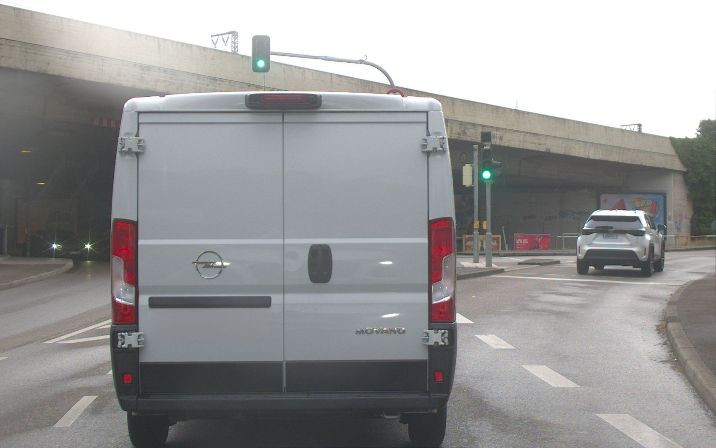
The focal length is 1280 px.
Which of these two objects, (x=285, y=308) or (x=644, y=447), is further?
(x=644, y=447)

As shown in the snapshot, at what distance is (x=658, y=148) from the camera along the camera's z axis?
224 ft

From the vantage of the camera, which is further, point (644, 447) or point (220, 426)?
point (644, 447)

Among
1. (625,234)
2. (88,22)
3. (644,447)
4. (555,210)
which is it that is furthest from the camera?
(555,210)

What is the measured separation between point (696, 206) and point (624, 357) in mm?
61524

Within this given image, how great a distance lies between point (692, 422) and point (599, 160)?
58516mm

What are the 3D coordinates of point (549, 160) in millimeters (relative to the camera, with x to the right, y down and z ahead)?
(9778, -2950, 64489)

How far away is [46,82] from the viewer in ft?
130

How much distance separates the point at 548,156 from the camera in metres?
63.0

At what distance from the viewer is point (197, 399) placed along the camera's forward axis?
7219mm

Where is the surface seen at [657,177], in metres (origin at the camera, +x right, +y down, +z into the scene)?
(16.97, -2.33, 71.87)

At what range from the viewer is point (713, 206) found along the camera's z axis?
7383cm

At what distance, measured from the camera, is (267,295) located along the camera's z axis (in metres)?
7.29

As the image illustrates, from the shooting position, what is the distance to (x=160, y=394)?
23.6 feet

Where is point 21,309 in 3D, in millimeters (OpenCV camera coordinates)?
(-5368, 1428, 20503)

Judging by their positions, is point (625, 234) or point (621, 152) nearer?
point (625, 234)

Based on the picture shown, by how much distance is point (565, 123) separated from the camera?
199 ft

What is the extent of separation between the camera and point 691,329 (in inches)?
599

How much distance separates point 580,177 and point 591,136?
16.2ft

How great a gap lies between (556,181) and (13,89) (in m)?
37.7

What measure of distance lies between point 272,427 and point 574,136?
55344 millimetres

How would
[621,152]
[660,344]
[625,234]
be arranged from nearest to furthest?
[660,344]
[625,234]
[621,152]

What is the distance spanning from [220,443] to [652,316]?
1207cm
